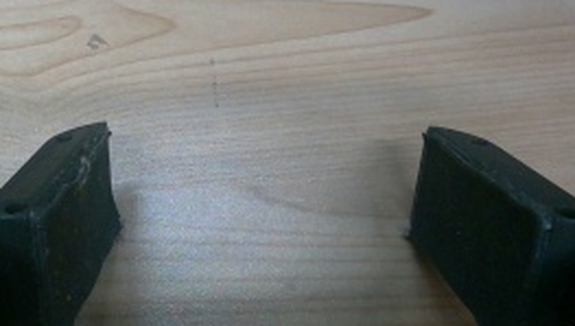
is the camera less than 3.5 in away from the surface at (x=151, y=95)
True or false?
False.
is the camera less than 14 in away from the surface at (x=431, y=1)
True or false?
True.
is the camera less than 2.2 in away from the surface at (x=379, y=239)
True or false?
False.
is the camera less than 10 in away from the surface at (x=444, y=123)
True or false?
True.
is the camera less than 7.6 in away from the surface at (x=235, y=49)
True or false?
True.
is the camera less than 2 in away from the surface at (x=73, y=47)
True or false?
False.
